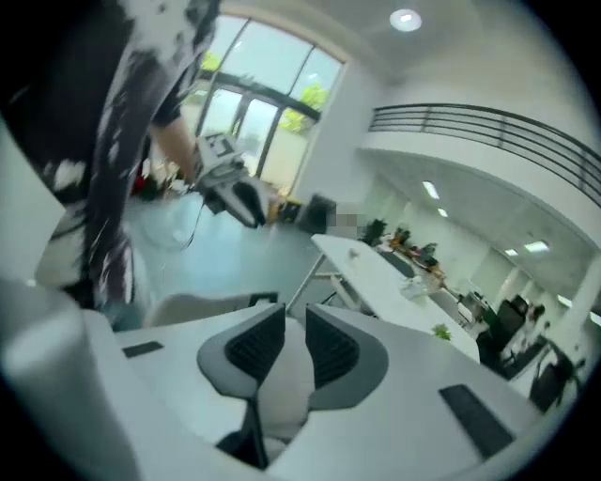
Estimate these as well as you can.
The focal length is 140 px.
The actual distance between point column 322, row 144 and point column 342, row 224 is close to 215 centimeters.
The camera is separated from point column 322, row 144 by 319 centimeters.
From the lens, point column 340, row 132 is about 314 centimeters away.
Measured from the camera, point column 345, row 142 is 332 centimeters away.
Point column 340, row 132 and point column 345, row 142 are 29 centimeters apart.
